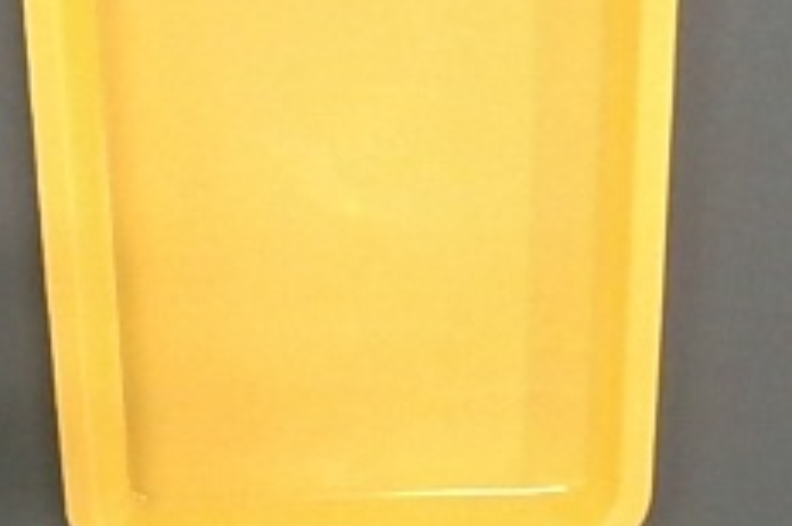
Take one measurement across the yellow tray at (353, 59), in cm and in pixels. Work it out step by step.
Actual size ≈ 26.5 cm
Opposite edges: (42, 200), (663, 191)
Size in the image = √((663 - 42)² + (200 - 191)²) = 621 px
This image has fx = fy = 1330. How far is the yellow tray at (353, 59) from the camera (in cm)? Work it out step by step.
Distance from the camera = focal length · actual size / size in the image = 1330 · 26.5 / 621 = 56.8 cm
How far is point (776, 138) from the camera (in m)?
0.587
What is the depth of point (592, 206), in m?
0.593
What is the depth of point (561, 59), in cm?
57.5
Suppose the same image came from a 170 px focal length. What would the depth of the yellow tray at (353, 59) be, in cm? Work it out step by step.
Distance from the camera = focal length · actual size / size in the image = 170 · 26.5 / 621 = 7.3 cm
